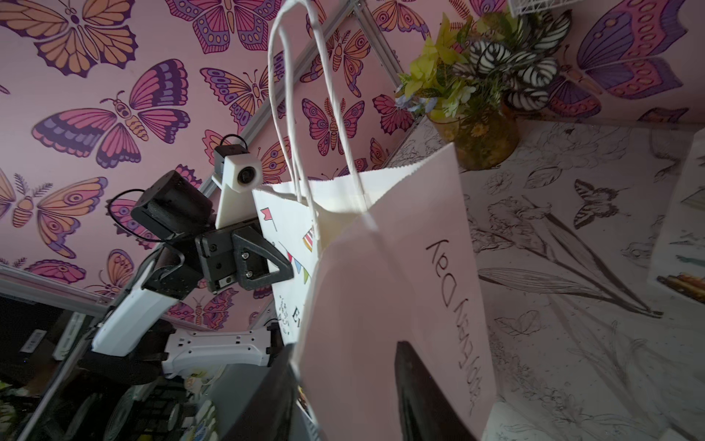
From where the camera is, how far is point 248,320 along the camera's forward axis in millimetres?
885

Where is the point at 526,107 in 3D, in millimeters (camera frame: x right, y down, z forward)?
(302, -170, 413)

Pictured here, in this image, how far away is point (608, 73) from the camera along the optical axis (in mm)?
431

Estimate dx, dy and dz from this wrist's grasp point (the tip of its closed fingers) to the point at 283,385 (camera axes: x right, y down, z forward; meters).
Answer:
(-0.020, -0.002, -0.019)

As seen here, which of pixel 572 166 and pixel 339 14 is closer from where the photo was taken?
pixel 572 166

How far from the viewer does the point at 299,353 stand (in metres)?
0.084

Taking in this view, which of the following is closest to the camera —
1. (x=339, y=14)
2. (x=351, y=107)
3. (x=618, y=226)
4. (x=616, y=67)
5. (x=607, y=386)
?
(x=607, y=386)

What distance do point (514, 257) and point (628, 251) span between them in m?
0.142

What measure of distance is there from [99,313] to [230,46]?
71.5cm

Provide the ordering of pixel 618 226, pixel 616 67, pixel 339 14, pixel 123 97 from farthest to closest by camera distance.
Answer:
pixel 339 14, pixel 123 97, pixel 616 67, pixel 618 226

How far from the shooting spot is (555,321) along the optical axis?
1.253 ft

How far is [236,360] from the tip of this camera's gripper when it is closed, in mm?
534

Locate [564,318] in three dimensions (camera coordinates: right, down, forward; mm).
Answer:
(333, 145, 377)

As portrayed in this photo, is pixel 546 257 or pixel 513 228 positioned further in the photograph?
pixel 513 228

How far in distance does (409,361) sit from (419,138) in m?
0.801

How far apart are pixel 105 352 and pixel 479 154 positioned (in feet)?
2.551

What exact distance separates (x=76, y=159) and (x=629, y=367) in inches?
40.56

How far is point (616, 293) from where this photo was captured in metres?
0.355

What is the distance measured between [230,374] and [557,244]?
37.86 inches

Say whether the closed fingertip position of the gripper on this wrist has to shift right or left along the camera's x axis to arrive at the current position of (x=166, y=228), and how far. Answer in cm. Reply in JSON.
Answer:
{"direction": "left", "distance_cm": 21.1}

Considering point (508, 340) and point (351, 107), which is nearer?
point (508, 340)

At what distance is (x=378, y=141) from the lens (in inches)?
34.84

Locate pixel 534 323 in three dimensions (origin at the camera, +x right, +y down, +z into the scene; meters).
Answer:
(0.302, 0.160, 0.397)

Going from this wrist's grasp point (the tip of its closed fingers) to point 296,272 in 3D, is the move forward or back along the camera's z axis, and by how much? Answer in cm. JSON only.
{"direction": "forward", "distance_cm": 13.2}

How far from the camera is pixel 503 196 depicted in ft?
1.739

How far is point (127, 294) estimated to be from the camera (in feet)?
1.142

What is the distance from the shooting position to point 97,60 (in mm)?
512
